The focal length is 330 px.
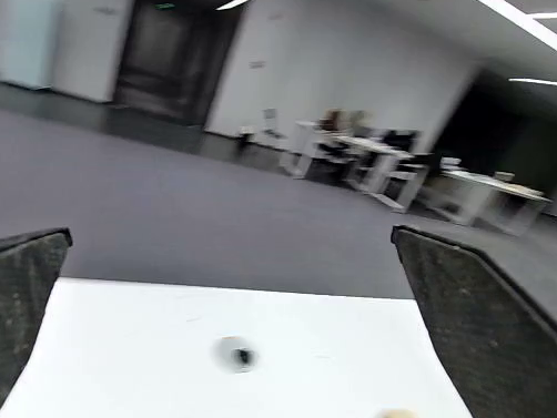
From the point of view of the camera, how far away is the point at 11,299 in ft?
0.224

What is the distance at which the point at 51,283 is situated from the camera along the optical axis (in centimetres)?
8.5

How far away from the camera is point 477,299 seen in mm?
67

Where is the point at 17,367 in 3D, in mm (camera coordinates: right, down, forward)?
(-60, 36, 71)

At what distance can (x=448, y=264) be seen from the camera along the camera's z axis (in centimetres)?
7.6

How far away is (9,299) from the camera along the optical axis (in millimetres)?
67

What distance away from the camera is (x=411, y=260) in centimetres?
9.1

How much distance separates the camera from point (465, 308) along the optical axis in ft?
0.231

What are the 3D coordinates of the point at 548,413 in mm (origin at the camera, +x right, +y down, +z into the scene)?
(40, 31, 52)

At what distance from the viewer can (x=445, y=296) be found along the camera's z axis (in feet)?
0.252

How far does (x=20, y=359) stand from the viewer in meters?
0.072
